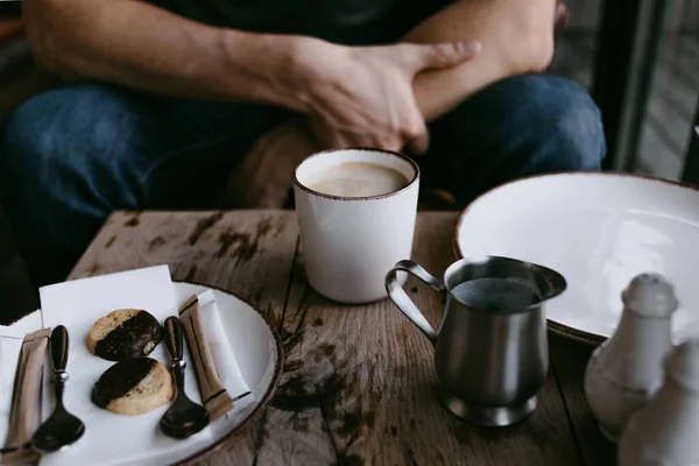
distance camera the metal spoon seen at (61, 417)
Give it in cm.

60 centimeters, roughly.

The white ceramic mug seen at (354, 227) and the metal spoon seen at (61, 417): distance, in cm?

I'd say 22 centimeters.

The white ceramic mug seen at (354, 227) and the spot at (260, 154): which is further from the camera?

I think the spot at (260, 154).

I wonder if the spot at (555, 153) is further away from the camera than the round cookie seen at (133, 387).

Yes.

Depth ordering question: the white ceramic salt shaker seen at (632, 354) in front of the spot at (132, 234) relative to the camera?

Yes.

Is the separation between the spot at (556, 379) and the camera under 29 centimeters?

No.

